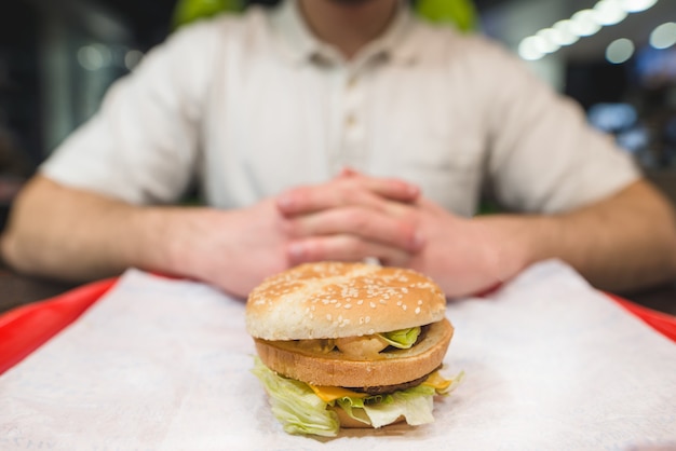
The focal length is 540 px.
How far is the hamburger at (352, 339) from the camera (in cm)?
25.8
